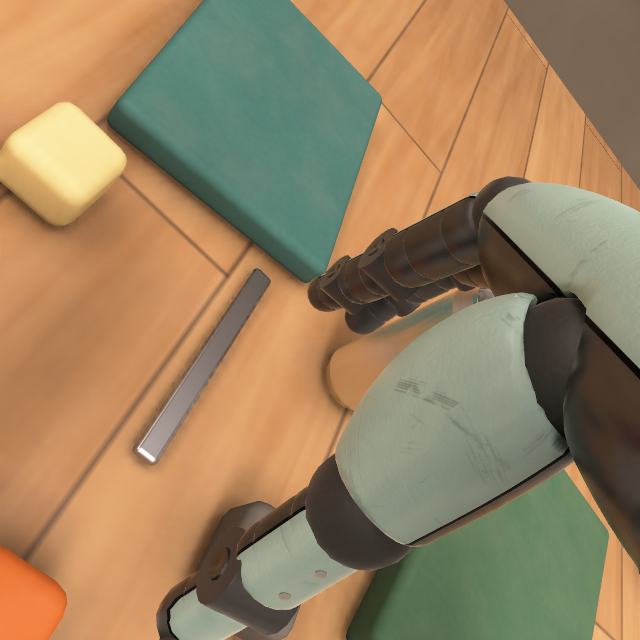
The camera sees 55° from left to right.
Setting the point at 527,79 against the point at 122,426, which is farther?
the point at 527,79

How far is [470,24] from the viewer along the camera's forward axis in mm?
1024

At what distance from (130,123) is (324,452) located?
0.904ft

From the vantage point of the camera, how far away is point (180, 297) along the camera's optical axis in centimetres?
42.7

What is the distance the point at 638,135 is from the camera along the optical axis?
202.8 centimetres

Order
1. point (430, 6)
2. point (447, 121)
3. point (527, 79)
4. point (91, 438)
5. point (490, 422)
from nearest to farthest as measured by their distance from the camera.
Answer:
point (490, 422)
point (91, 438)
point (447, 121)
point (430, 6)
point (527, 79)

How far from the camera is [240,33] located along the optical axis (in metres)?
0.535

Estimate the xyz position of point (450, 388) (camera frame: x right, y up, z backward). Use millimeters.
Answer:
(17, -9, -78)

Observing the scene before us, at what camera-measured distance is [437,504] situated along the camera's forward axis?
8.2 cm

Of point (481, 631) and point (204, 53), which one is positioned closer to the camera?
point (481, 631)

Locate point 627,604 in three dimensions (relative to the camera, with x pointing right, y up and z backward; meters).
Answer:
(0.339, -0.313, -0.675)

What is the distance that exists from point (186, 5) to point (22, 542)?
1.516 ft

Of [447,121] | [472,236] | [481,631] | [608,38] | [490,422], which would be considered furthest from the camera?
[608,38]

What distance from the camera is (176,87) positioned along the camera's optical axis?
1.501 feet

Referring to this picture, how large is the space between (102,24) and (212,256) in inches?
7.89

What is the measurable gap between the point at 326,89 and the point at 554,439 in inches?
22.54

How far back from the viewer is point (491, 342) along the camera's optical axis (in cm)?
7.7

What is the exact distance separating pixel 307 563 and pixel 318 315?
0.420 metres

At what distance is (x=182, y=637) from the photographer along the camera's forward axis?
11.3 cm

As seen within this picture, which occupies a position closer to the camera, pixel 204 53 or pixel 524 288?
pixel 524 288

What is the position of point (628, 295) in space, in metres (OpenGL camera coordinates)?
(0.035, 0.003, -0.070)

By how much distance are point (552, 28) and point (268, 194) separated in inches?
71.08

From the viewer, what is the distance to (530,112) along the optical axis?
1063mm
